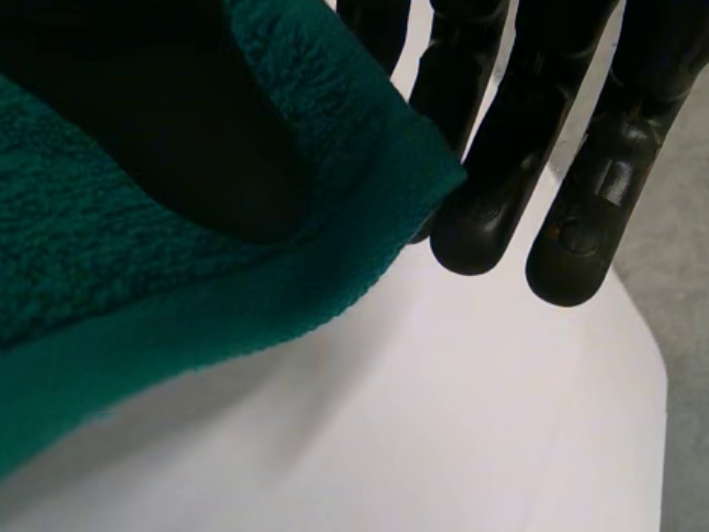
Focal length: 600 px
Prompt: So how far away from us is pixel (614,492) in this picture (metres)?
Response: Approximately 0.37 metres

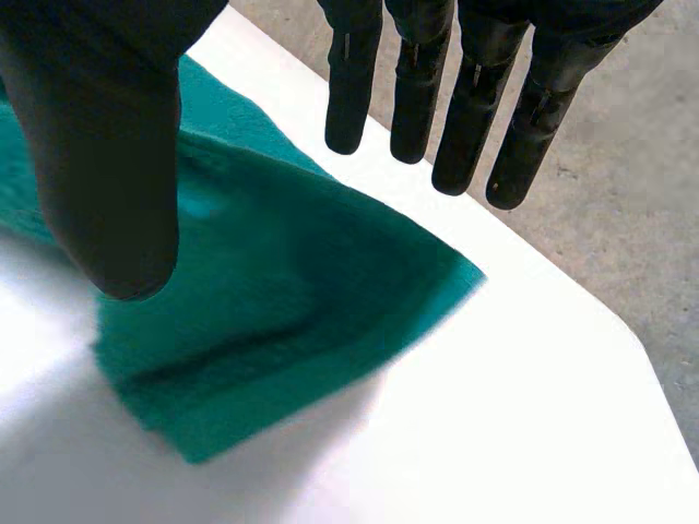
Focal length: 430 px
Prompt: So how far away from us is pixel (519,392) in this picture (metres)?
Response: Approximately 0.30 metres

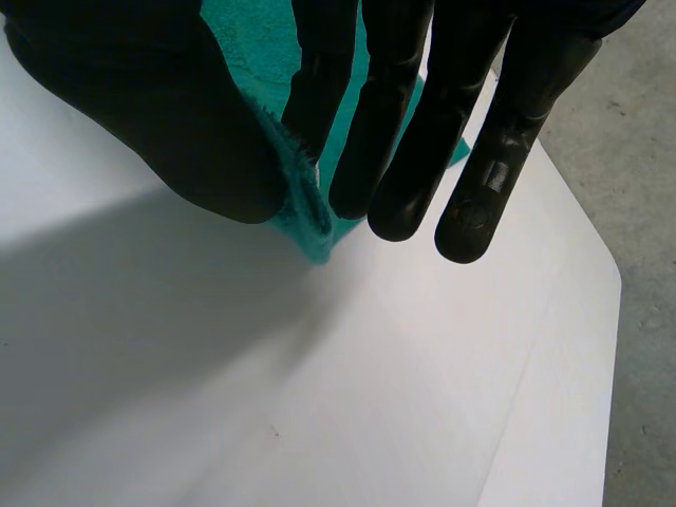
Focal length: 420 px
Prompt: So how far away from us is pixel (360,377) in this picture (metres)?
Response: Approximately 0.22 metres

